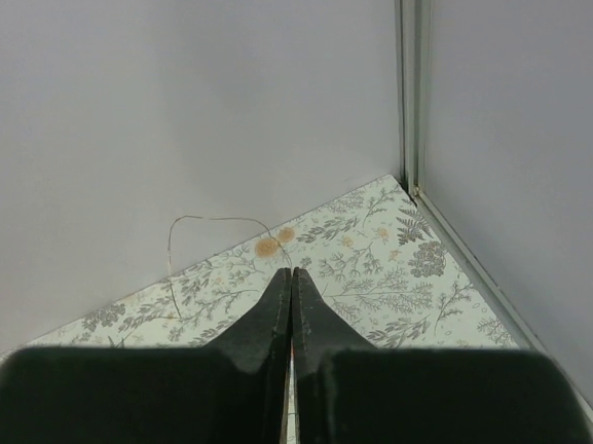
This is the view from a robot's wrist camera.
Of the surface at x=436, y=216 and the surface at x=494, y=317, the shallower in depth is the surface at x=494, y=317.
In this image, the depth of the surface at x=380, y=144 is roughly 64.5 centimetres.
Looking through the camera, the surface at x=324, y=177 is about 65.4 centimetres away.
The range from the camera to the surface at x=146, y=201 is 55.4 centimetres.
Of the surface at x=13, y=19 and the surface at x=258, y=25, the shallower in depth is the surface at x=13, y=19.
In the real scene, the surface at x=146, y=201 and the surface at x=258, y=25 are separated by 27.6 centimetres, point to point.
